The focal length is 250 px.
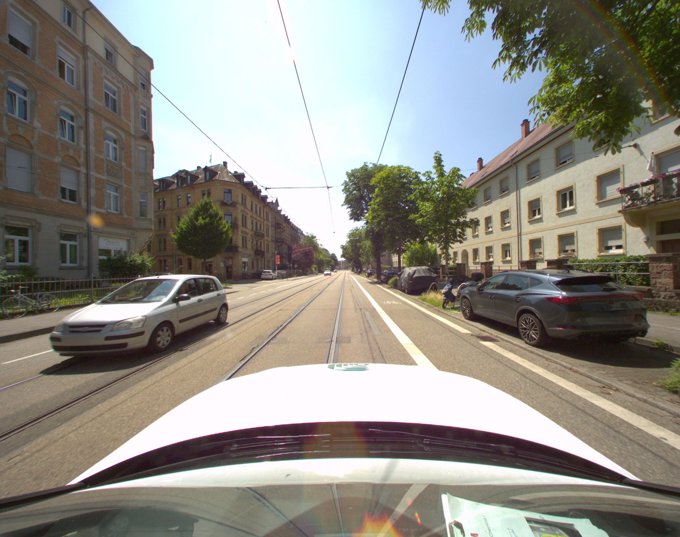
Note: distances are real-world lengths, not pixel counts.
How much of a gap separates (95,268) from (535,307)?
962 inches

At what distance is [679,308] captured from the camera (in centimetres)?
652

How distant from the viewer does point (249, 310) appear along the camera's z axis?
997cm

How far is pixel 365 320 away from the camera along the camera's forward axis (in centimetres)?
770

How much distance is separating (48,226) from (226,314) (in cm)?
1600

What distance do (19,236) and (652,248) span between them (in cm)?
3231

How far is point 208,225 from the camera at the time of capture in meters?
25.4

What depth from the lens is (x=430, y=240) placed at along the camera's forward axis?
66.9 ft

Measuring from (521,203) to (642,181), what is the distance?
861 cm

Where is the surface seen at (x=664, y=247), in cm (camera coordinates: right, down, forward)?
(1488, -90, 1184)

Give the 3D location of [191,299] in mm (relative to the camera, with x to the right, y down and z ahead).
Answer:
(-3611, 748, 5974)

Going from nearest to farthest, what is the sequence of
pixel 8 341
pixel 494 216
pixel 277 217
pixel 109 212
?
1. pixel 8 341
2. pixel 109 212
3. pixel 494 216
4. pixel 277 217

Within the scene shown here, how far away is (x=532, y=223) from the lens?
65.4 feet

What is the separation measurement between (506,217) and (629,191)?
36.4 feet

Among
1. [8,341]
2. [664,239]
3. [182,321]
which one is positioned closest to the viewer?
[182,321]

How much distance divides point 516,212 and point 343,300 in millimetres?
18350

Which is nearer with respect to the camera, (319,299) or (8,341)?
(8,341)

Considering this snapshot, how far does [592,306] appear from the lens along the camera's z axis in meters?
4.50

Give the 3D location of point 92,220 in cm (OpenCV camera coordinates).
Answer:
(-1712, -311, 1725)

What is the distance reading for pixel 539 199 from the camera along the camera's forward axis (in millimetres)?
19279

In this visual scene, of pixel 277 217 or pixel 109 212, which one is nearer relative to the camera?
pixel 109 212

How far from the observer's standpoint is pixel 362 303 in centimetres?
1148

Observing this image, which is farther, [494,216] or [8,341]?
[494,216]
